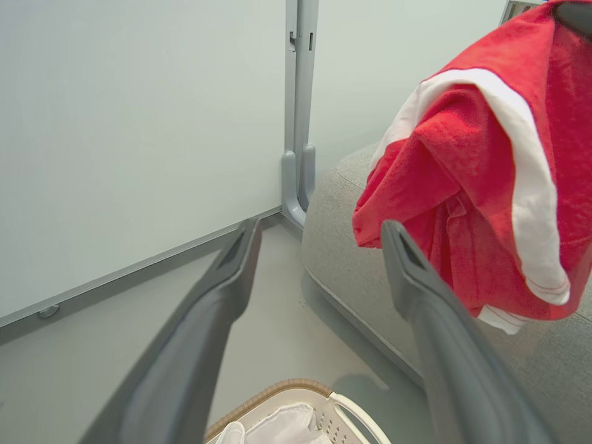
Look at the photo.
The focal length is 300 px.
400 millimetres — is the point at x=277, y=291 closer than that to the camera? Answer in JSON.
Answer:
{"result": false}
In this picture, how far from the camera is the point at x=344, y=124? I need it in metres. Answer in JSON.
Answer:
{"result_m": 0.843}
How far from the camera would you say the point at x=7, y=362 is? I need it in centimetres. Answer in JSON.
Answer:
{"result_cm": 54.8}
